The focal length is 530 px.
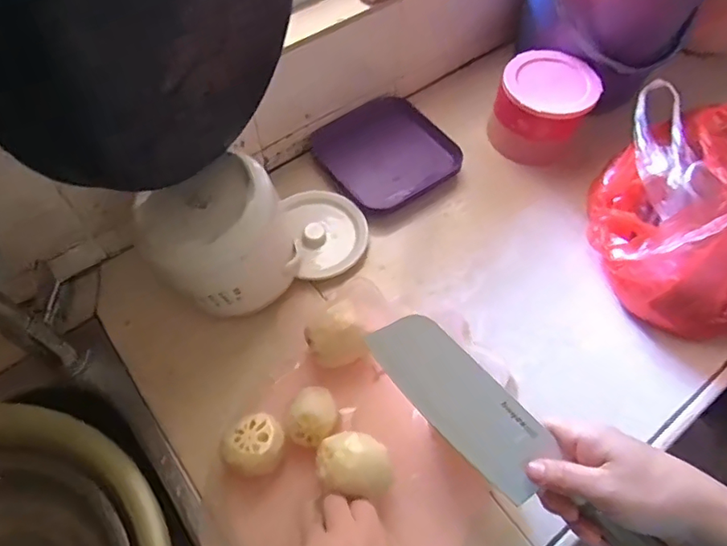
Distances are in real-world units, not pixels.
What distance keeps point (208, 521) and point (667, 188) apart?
0.520 m

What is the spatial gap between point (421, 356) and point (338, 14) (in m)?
0.383

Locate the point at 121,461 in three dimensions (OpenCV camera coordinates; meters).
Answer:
(-0.210, 0.164, 0.466)

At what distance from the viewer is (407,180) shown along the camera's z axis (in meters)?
0.610

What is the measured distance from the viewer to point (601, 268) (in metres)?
0.549

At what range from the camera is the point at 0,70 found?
0.278m

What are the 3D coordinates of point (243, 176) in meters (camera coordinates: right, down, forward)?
(-0.104, -0.084, 0.461)

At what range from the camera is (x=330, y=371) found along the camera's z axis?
478 mm

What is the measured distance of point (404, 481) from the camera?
1.483 feet

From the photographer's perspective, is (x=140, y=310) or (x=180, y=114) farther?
(x=140, y=310)

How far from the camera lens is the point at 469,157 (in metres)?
0.637

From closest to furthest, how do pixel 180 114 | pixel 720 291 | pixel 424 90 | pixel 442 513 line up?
pixel 180 114 < pixel 442 513 < pixel 720 291 < pixel 424 90

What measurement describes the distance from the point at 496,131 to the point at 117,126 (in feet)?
1.547

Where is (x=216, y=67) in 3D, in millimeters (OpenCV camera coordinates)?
(-104, -147, 378)

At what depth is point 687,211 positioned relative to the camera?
1.660 feet

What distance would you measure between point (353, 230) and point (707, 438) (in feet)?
4.021

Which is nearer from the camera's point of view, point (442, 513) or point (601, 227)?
point (442, 513)

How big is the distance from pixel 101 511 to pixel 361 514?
252 millimetres

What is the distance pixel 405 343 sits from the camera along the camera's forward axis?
39.7 cm

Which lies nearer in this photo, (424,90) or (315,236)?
(315,236)

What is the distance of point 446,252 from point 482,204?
0.246 ft

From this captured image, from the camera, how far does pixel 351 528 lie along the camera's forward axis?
375 mm

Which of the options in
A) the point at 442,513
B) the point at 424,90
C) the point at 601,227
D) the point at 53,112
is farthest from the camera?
the point at 424,90
